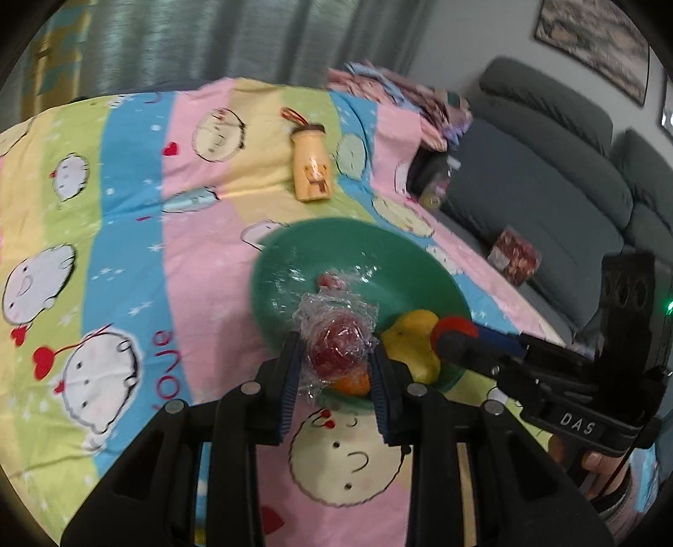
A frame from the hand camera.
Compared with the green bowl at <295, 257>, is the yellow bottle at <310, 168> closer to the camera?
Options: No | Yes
No
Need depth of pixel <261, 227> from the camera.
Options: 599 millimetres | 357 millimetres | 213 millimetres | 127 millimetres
357 millimetres
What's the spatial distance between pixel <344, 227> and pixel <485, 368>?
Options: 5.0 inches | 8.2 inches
8.2 inches
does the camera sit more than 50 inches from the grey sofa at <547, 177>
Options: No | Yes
No
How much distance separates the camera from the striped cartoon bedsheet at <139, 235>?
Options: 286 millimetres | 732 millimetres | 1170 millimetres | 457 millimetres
286 millimetres
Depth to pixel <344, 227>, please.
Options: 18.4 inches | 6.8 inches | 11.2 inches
11.2 inches
